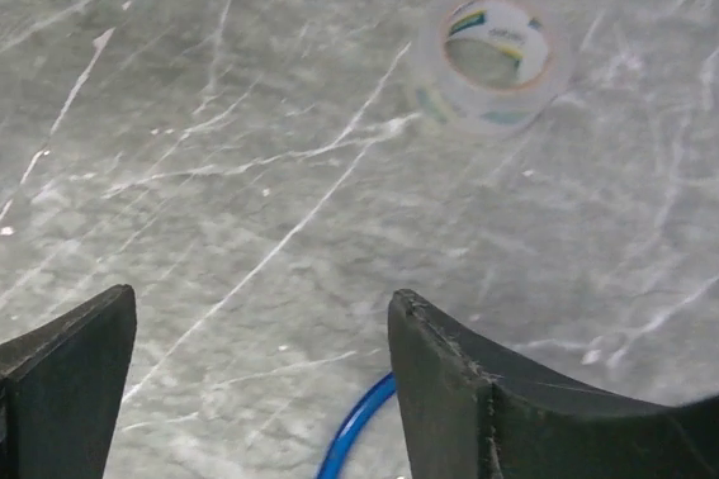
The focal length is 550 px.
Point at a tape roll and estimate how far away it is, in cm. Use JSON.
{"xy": [481, 24], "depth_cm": 42.1}
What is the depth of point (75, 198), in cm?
38.2
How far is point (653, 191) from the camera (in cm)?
40.1
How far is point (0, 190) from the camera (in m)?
0.381
